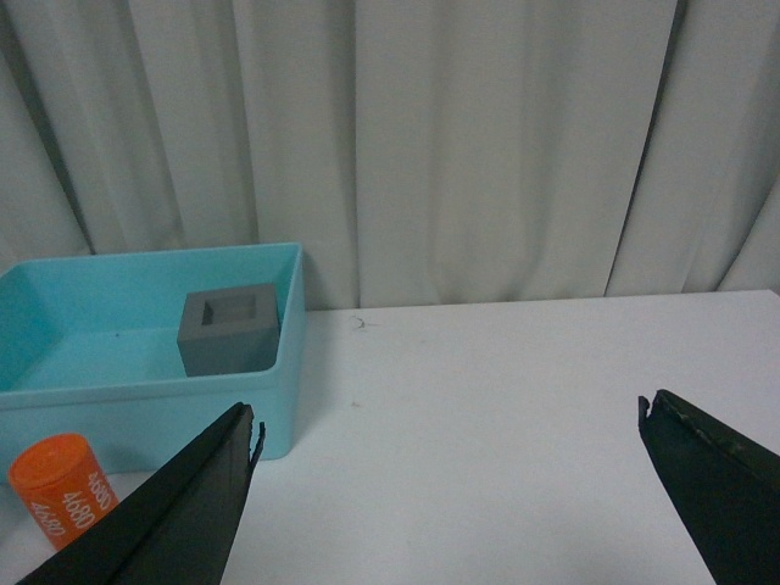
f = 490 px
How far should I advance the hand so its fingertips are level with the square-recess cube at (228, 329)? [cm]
28.9

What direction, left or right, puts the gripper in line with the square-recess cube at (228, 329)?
left

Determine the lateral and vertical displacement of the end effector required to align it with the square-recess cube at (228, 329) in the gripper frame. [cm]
15.6 to the left, 17.4 down

